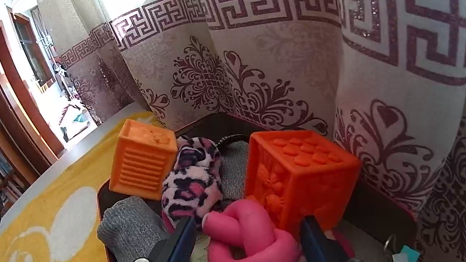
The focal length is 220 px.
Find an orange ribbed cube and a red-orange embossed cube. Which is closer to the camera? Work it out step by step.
Orange ribbed cube: at (146, 150), depth ≈ 17.2 cm
Red-orange embossed cube: at (298, 174), depth ≈ 10.6 cm
Comparison: 10.6 < 17.2
Answer: red-orange embossed cube
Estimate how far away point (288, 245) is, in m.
0.095
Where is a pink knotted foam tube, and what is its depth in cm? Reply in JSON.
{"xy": [272, 251], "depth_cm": 9.3}
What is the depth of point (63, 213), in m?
0.293
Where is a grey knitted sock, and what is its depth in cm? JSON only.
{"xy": [130, 228], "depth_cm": 13.5}
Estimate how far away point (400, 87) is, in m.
0.069
